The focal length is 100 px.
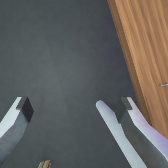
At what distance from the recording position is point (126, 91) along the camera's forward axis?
1039 millimetres

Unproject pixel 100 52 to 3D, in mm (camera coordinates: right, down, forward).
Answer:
(157, -317, 996)

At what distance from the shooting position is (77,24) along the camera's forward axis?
0.962 meters

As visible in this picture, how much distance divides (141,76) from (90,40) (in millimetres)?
916

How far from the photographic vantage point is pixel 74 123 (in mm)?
1034

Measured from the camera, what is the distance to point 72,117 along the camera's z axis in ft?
3.375

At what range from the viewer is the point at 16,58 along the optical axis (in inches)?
37.42

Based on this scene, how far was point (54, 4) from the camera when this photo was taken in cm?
93.4

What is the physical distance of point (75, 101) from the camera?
101.8cm

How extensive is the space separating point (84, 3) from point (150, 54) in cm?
108.6

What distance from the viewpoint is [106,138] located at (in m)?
1.063

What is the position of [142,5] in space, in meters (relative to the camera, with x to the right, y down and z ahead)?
(0.090, -0.124, 0.161)

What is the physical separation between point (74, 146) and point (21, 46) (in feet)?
3.788

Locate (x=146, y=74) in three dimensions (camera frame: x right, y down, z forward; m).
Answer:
(0.097, -0.016, 0.170)

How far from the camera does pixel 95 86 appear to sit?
3.340 feet
